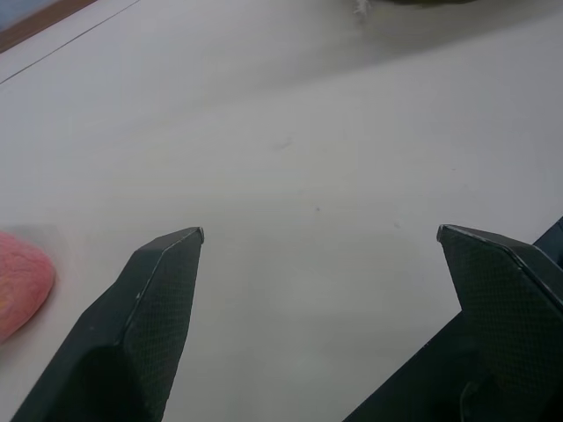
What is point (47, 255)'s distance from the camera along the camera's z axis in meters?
0.19

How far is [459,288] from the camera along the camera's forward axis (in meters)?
0.09

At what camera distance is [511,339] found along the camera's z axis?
6.9cm

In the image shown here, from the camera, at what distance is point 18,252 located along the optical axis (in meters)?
0.18

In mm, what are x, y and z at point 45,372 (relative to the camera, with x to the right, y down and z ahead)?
(-38, 26, 55)

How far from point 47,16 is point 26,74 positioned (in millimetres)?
89

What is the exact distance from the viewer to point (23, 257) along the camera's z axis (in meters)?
0.18

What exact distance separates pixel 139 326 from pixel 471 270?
75mm

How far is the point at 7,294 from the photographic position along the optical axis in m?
0.17

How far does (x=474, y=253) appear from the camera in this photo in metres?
0.08

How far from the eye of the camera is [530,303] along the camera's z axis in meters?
0.06

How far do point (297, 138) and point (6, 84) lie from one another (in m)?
0.35

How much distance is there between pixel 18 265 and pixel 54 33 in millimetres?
338

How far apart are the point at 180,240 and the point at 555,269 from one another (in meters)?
0.08

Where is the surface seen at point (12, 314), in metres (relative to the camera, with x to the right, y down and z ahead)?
(-0.131, 0.050, 0.167)

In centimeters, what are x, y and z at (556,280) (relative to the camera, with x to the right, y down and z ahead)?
(5.1, 1.3, 6.3)

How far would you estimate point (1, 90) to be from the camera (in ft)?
1.14
